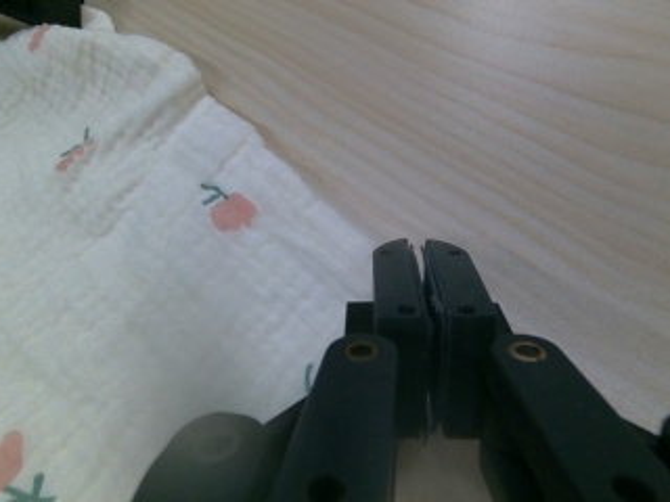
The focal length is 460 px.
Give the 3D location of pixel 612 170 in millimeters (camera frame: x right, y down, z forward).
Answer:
(73, -21, 112)

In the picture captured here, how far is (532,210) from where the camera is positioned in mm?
114

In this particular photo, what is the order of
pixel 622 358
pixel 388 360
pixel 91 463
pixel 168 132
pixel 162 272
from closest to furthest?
1. pixel 388 360
2. pixel 622 358
3. pixel 91 463
4. pixel 162 272
5. pixel 168 132

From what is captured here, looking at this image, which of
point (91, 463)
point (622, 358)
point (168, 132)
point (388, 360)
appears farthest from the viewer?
point (168, 132)

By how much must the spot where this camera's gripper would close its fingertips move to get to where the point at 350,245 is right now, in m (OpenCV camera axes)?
(-0.015, -0.008, 0.016)

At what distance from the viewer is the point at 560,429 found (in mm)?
51

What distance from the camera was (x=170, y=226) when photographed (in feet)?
0.500

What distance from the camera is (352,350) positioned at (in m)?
0.070

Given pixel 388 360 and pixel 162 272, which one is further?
pixel 162 272

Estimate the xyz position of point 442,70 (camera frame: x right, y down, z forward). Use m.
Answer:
(0.036, -0.061, 0.149)

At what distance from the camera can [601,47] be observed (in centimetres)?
13.3

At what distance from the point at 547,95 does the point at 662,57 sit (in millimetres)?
34

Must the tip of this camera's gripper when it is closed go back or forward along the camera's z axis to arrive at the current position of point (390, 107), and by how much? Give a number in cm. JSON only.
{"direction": "forward", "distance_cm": 3.7}

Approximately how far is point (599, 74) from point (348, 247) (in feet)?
0.299

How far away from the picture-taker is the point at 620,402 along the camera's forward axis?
88mm

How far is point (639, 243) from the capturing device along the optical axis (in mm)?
101

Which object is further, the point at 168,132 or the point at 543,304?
the point at 168,132

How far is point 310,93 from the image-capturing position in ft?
0.539

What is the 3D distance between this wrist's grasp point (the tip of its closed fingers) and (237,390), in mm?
50

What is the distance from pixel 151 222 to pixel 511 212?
0.114 metres

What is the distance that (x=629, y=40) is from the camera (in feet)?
0.429

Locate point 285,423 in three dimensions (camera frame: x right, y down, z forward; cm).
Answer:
(-0.6, 2.3, 6.1)

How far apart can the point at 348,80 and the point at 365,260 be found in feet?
0.241

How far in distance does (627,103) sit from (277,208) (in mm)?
106

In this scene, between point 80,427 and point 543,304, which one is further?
point 80,427

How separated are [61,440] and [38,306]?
0.157ft

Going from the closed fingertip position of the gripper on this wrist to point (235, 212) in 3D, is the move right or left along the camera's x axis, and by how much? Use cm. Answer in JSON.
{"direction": "left", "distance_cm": 5.0}
